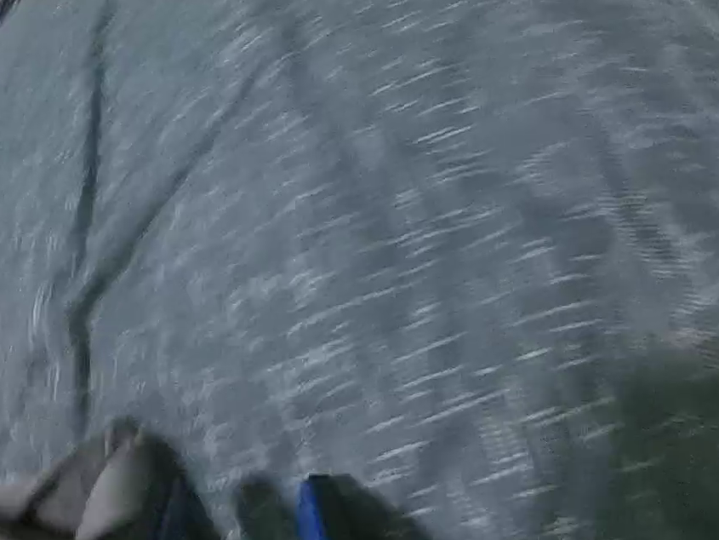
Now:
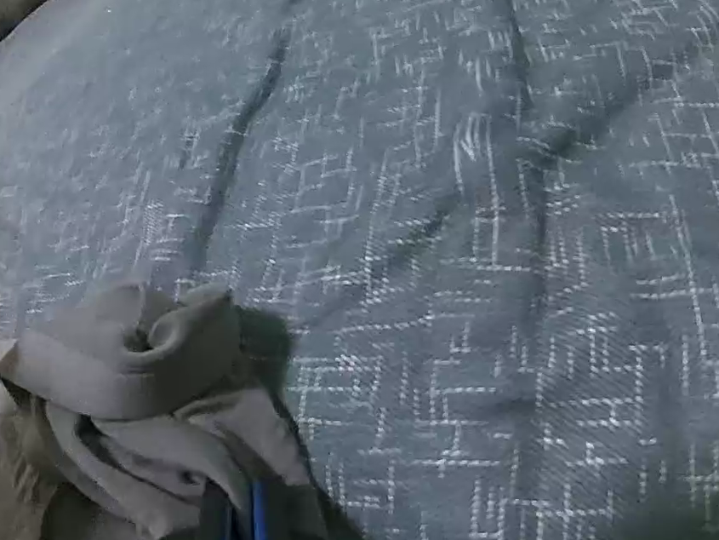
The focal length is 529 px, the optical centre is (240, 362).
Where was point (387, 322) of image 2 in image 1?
[22, 461]
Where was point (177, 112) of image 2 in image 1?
out of view
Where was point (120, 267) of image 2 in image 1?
out of view
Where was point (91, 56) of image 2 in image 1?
out of view
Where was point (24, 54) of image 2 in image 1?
out of view
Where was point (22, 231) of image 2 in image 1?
out of view
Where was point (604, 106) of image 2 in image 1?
[132, 247]
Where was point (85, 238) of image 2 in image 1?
out of view
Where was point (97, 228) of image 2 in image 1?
out of view
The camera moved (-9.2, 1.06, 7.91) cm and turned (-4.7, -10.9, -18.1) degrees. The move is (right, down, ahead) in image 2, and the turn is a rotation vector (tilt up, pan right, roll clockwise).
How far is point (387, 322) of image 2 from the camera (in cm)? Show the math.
Same point in image 1: (22, 461)
Lens distortion: too large to triangulate
Depth ≈ 13.2 cm
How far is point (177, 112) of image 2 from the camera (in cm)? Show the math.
Same point in image 1: out of view, so can't triangulate
Depth ≈ 24.4 cm
